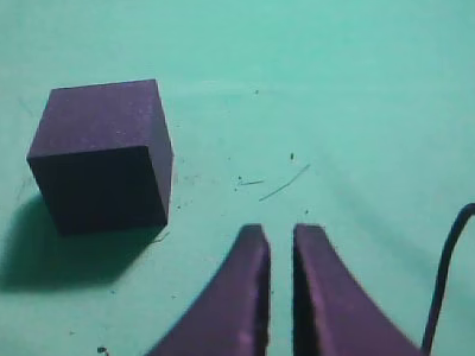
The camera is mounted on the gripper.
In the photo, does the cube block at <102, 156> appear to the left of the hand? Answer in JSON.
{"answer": true}
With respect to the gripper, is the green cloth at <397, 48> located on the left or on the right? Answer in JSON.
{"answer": "right"}
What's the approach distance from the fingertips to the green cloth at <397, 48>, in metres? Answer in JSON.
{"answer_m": 0.288}
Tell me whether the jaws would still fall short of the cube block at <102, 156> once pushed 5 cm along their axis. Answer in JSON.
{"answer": true}
